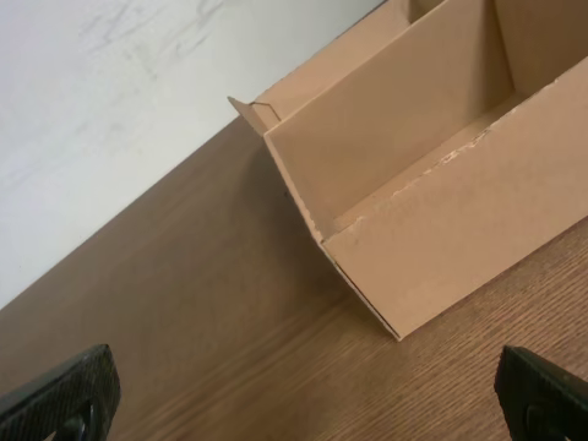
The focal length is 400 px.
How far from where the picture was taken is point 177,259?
1.449ft

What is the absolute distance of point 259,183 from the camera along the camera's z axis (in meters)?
0.448

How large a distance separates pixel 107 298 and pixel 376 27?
422mm

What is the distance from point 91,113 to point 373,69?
1.394 ft

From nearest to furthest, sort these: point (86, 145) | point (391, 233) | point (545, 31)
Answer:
point (391, 233) → point (545, 31) → point (86, 145)

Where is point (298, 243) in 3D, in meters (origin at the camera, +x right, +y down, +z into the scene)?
(0.004, 0.020, 0.348)

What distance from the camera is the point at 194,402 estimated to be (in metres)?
0.299

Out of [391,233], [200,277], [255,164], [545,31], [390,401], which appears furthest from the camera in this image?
[255,164]

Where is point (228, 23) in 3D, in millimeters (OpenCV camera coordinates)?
(-88, -267, 540)

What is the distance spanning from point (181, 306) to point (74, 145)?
0.321 m

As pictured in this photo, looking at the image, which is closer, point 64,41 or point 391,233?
point 391,233

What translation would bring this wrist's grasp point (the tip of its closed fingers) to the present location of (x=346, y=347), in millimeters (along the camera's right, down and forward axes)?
(30, 48, 162)

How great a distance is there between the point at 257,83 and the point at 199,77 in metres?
0.086

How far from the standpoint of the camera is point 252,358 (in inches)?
11.58

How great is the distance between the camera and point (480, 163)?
0.170 m

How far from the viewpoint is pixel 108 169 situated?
590 millimetres

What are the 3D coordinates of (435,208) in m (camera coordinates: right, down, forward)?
(0.065, -0.005, 0.178)

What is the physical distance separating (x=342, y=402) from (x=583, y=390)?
185 millimetres

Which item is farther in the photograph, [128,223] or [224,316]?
[128,223]

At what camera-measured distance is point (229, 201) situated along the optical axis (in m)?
0.459

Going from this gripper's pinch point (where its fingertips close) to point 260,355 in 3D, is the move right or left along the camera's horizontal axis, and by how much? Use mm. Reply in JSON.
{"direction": "left", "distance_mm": 28}

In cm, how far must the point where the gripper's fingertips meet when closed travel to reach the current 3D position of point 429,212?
10.9

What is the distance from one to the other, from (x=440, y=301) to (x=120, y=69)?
497 millimetres

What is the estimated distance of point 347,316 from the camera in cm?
27.1

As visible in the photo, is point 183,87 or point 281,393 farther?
point 183,87

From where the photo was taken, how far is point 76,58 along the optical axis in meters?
0.504

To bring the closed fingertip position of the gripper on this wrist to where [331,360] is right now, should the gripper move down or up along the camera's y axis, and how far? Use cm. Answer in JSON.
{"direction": "down", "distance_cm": 5.6}
